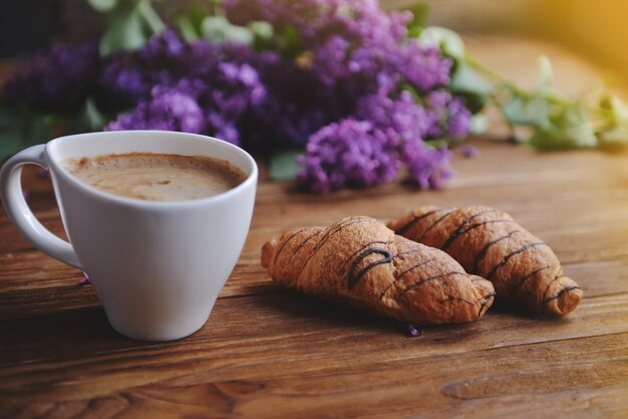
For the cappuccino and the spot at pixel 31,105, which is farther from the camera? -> The spot at pixel 31,105.
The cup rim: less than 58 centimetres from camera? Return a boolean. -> True
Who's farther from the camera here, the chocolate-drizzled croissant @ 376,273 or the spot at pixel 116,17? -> The spot at pixel 116,17.
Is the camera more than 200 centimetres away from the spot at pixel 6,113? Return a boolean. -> False
